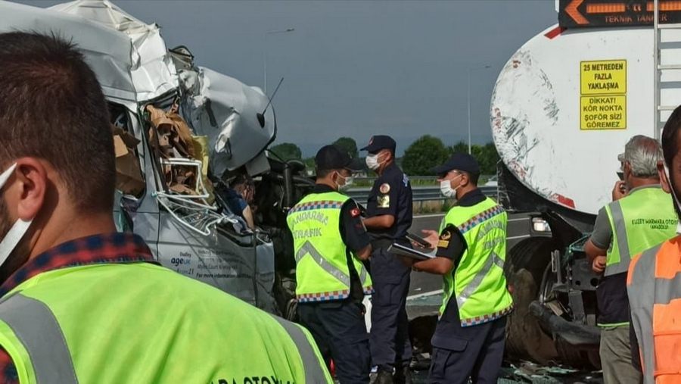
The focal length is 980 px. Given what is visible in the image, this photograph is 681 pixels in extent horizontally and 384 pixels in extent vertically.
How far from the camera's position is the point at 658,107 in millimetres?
6891

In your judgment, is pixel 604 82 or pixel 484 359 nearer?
pixel 484 359

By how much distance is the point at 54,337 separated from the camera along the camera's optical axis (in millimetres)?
1240

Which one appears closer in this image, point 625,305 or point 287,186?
point 625,305

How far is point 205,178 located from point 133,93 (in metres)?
0.88

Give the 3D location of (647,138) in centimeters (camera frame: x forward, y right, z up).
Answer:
(533, 168, 29)

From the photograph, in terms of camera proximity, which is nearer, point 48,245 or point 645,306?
point 48,245

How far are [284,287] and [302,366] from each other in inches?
267

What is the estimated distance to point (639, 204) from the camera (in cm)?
518

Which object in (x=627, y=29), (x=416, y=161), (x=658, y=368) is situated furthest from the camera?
(x=416, y=161)

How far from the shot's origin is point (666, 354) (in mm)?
2451

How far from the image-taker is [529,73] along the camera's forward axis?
7.40 metres

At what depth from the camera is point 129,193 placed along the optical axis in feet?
18.5

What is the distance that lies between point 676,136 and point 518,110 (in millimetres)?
4975

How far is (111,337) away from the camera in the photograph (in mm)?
1292

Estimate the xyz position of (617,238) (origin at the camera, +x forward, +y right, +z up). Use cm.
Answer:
(528, 150, -25)

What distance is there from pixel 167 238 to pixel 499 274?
2040 mm

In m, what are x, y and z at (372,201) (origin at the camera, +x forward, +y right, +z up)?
(8.39, 0.28, -0.08)

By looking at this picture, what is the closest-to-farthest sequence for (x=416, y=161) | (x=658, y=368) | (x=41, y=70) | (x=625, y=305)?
1. (x=41, y=70)
2. (x=658, y=368)
3. (x=625, y=305)
4. (x=416, y=161)

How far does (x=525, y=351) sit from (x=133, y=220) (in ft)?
11.6

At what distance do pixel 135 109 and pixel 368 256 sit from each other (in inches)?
71.5

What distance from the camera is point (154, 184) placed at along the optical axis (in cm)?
593

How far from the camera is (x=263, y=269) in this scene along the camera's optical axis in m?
7.02
